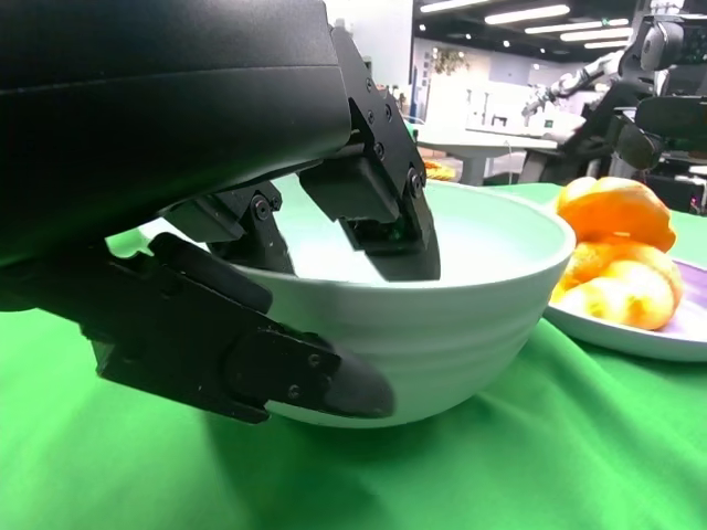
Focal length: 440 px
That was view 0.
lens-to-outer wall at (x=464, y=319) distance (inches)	6.0
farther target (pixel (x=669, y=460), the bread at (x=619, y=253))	bread at (x=619, y=253)
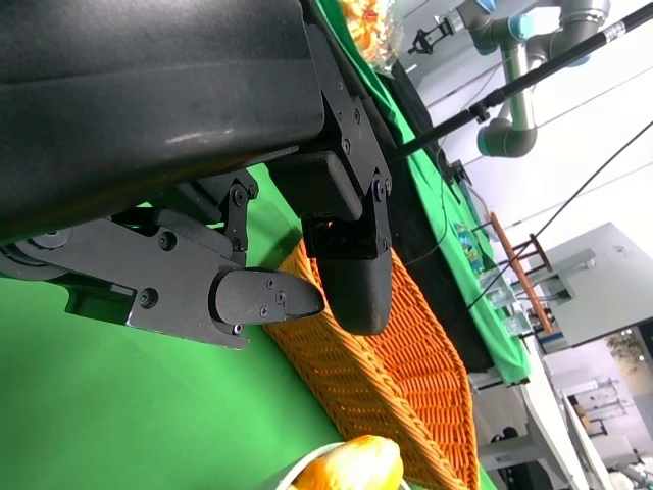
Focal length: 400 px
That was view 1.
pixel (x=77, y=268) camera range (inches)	2.9
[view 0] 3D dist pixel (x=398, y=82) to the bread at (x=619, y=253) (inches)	48.8
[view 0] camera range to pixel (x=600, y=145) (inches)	77.0
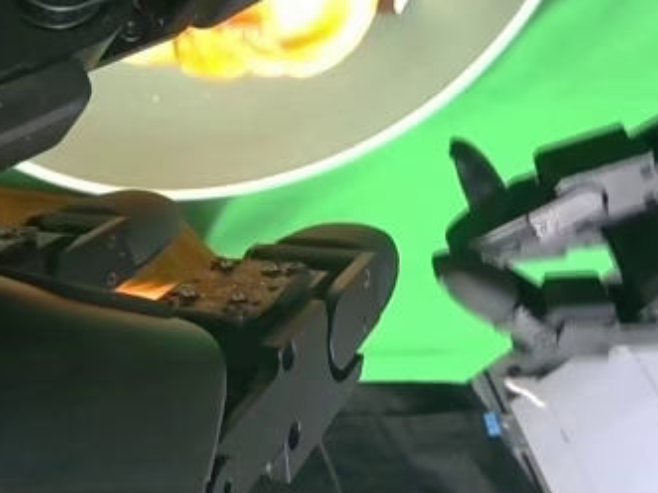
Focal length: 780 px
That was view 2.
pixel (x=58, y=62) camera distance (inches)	3.0
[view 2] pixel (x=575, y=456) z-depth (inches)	106.8
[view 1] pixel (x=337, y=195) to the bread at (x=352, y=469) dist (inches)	5.6
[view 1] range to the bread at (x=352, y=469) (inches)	7.6
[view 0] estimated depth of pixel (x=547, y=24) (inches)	173.8
